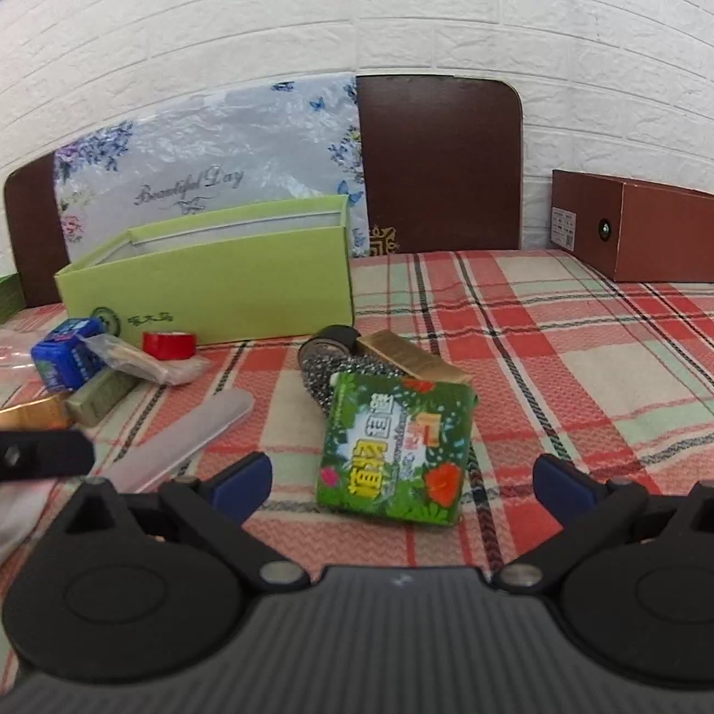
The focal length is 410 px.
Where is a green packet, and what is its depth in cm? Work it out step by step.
Position in the image: (398, 435)
Edges: (325, 435), (467, 458)
Apparent size = sqrt((467 - 325)^2 + (458 - 435)^2) = 144 px
Physical size ≈ 6.1 cm
Depth = focal length * physical size / apparent size = 410 * 6.1 / 144 = 17.4 cm
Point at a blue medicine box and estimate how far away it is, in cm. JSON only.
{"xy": [65, 363], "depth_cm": 22.9}
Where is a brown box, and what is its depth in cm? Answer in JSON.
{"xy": [636, 232], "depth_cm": 36.4}
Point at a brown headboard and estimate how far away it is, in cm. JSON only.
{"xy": [441, 140], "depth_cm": 46.1}
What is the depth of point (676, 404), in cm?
22.2
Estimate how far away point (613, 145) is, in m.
0.487
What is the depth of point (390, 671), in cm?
3.8
